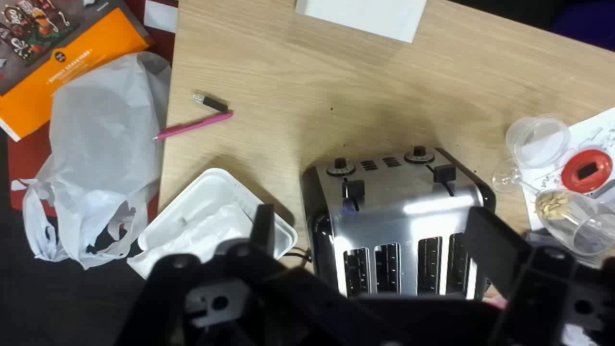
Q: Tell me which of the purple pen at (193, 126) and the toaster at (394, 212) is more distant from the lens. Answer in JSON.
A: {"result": "purple pen"}
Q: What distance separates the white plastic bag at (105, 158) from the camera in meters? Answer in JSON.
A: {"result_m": 0.587}
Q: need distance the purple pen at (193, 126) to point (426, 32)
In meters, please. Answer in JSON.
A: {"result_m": 0.420}
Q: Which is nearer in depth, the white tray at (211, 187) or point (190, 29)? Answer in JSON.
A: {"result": "point (190, 29)"}
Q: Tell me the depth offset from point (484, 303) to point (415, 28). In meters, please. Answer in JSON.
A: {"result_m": 0.433}
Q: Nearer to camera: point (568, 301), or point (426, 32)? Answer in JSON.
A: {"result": "point (568, 301)"}
